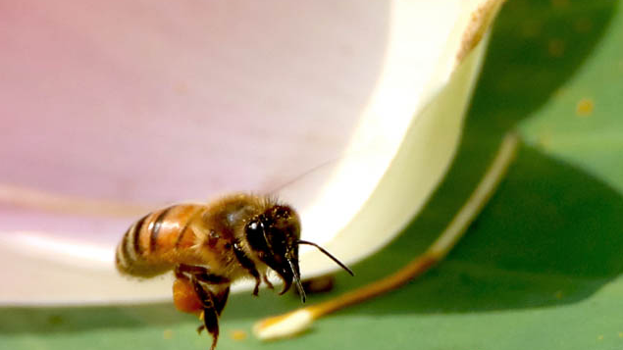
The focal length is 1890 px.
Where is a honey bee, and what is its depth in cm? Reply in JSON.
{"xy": [216, 251], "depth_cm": 12.0}
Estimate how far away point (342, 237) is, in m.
0.12
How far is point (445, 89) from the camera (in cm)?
12.1
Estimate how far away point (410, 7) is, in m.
0.13
